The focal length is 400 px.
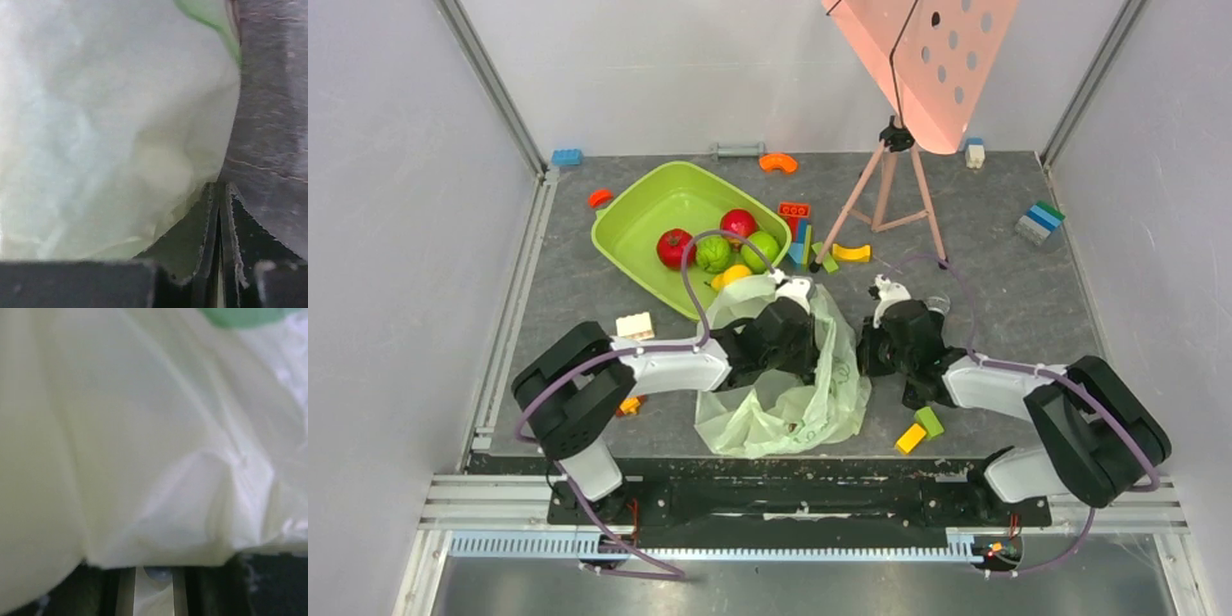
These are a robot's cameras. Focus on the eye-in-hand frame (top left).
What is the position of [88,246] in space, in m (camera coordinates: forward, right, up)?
(0.121, -0.018, -0.027)

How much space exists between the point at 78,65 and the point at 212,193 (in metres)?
0.06

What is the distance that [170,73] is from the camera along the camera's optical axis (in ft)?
0.40

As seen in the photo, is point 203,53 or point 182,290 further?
point 203,53

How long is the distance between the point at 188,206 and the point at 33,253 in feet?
0.15

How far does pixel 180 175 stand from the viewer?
0.13 m

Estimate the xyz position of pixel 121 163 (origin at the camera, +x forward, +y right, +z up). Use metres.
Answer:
(0.119, -0.009, -0.003)

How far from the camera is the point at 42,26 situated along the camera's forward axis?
0.12 m

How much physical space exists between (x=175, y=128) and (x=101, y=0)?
43mm

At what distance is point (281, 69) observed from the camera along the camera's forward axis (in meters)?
0.14

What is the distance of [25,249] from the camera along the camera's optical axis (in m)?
0.12

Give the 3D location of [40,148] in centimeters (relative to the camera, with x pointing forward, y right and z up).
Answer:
(11.8, -3.1, 0.2)

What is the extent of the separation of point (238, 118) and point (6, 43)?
0.08 meters

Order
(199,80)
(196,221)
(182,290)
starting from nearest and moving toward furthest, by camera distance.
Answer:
(182,290), (196,221), (199,80)

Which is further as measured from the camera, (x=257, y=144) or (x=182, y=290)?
(x=257, y=144)

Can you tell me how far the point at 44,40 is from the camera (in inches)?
4.59

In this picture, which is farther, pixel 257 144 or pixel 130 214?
pixel 257 144

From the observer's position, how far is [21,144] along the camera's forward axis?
0.12 m

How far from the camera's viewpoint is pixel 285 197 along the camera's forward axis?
5.54 inches

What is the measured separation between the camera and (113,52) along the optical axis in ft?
0.39

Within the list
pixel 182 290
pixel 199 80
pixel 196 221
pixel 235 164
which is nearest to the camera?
pixel 182 290

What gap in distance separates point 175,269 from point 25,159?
63mm

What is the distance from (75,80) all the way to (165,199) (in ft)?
0.14
